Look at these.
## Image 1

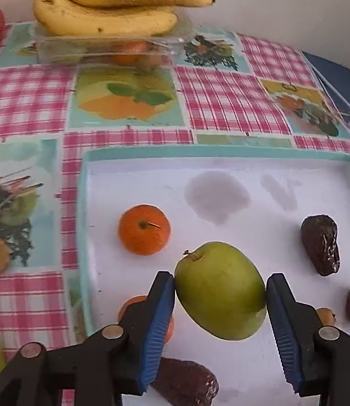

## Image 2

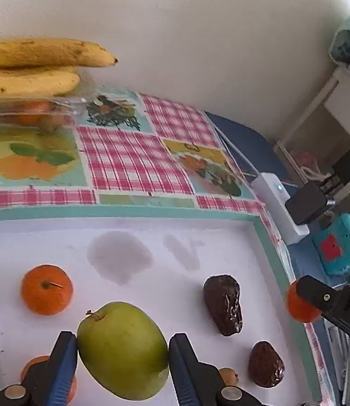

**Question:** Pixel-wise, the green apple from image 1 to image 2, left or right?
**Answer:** left

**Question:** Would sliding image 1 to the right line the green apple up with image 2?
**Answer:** no

